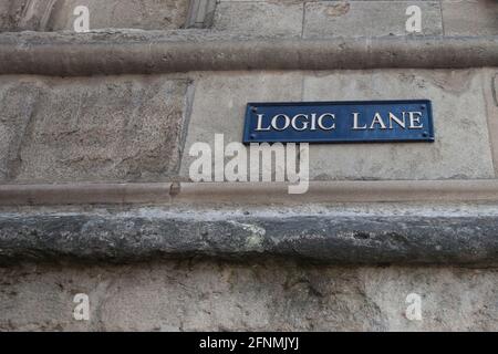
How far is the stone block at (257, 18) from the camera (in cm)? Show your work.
Endpoints: (214, 15), (302, 20)
True size ≈ 33.7 cm
Size in pixels = √((302 − 214)² + (20 − 15)²) = 88 px
Focal length ≈ 790 px
Depth = focal length × true size ÷ size in pixels = 790 × 33.7 ÷ 88 = 302.5 cm
